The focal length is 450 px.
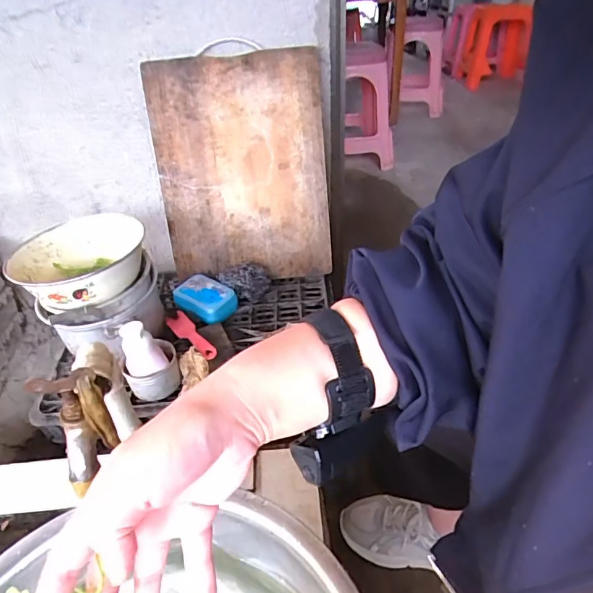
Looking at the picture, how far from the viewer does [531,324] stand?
221 mm

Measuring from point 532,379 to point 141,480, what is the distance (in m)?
0.210

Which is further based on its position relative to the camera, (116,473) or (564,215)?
(116,473)

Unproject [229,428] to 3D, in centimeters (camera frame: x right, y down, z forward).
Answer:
(-3.7, 7.3, 25.1)

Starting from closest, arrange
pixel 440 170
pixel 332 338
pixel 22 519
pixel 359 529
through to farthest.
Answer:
pixel 332 338
pixel 22 519
pixel 359 529
pixel 440 170

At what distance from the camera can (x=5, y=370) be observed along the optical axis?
993mm

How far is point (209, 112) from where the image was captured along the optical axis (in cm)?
80.1

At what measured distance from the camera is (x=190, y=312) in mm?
804

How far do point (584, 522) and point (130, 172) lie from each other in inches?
36.16

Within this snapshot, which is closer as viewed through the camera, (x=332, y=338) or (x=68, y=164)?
(x=332, y=338)

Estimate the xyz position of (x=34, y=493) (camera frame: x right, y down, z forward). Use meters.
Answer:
(-0.340, 0.256, 0.586)

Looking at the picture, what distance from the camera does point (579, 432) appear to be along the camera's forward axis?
0.203 metres

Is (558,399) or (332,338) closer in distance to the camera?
(558,399)

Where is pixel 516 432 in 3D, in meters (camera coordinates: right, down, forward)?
(0.129, 0.080, 0.266)

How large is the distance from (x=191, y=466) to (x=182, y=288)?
627 mm

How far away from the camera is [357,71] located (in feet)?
6.301

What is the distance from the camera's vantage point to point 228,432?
0.251m

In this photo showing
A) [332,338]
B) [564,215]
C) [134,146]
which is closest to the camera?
[564,215]

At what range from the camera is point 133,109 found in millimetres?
826

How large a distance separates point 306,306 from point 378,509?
366mm

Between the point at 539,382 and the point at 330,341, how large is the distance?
4.63 inches

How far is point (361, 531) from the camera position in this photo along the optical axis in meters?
0.734

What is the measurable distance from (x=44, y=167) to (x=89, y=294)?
1.338 ft
